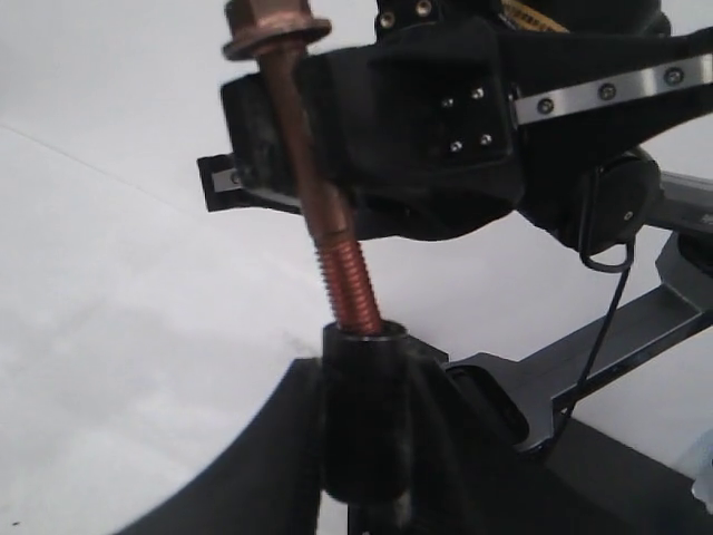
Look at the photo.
**Question:** How far is the point at (623, 385) from me, looking through this camera? No need to be exact.
**Answer:** 26 inches

**Question:** How far is the point at (28, 86) from me, looking through this camera? No need to be exact.
**Answer:** 25 inches

**Question:** How far is the point at (123, 151) from me, looking through this camera? No need to be exact.
**Answer:** 26 inches

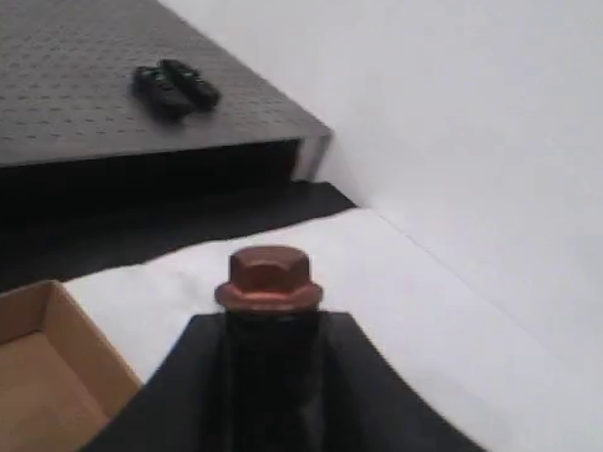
**Question:** How far is the point at (121, 432) from me, looking through this camera? No need to be exact.
**Answer:** 3 inches

**Question:** How far is the point at (182, 39) from me, looking through this camera? No need to be exact.
**Answer:** 30 inches

**Question:** How far is the point at (364, 20) from me, looking through this camera? No need to be exact.
**Answer:** 26 inches

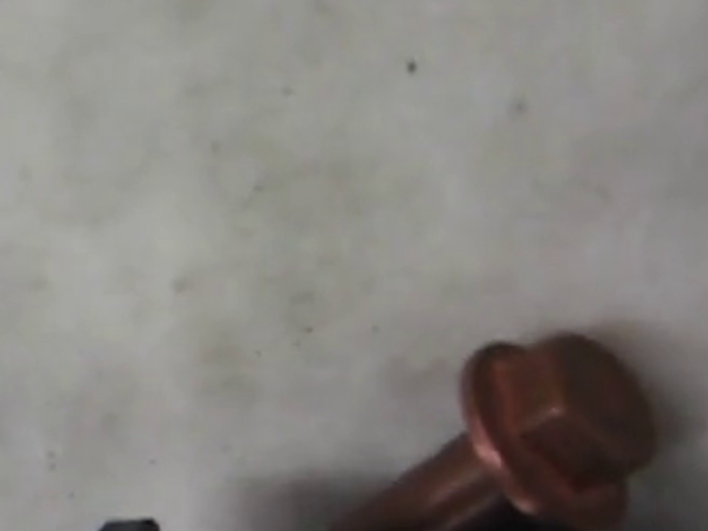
**Question:** How far is the point at (141, 216) from me, looking through this camera? No need to be exact.
**Answer:** 5 inches

**Question:** How far is the point at (659, 314) from me, looking through this camera? No need to be exact.
**Answer:** 4 inches

**Question:** How far is the point at (616, 516) from me, looking through this camera? No need to be exact.
**Answer:** 4 inches

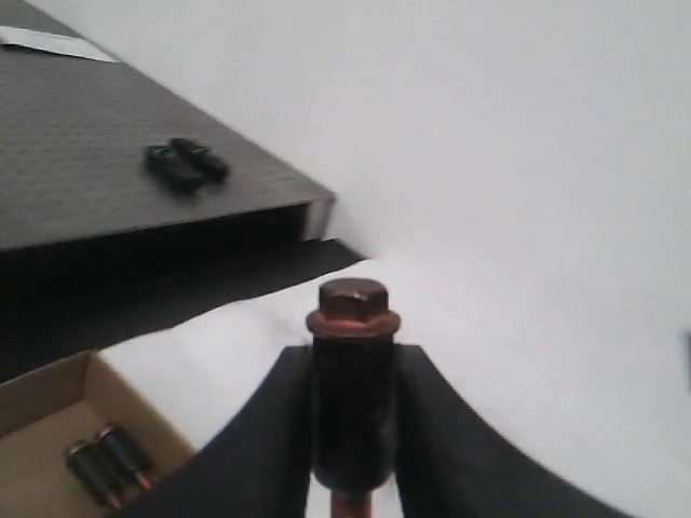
**Question:** How far is the point at (586, 71) from me, looking through this camera? No need to be exact.
**Answer:** 19 inches

**Question:** How far is the point at (471, 414) from me, looking through this camera? No need to be exact.
**Answer:** 3 inches

**Question:** How far is the point at (190, 196) from me, looking through this camera? No need to be exact.
**Answer:** 21 inches

